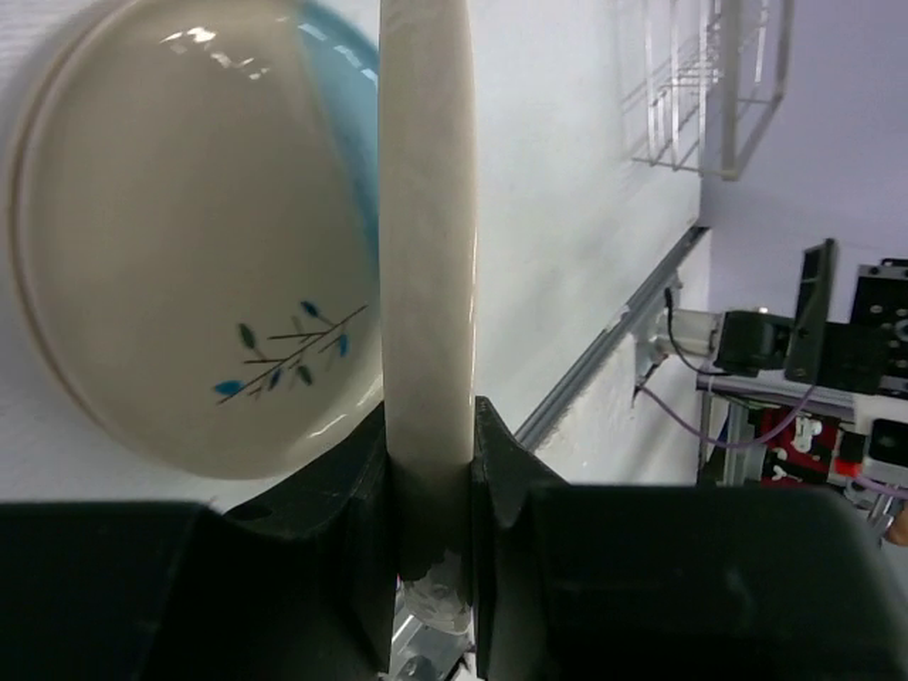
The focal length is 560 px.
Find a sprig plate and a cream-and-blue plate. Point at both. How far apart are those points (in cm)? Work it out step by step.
Sprig plate: at (185, 283), depth ≈ 22.7 cm
Cream-and-blue plate: at (426, 213), depth ≈ 8.7 cm
Difference in the image plane ≈ 10.7 cm
Depth difference = 22.7 - 8.7 = 14.0 cm
Distance = √(difference in the image plane² + depth difference²) = √(10.7² + 14.0²) = 17.6 cm
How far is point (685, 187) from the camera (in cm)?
82.8
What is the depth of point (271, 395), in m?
0.272
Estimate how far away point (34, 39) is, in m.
0.173
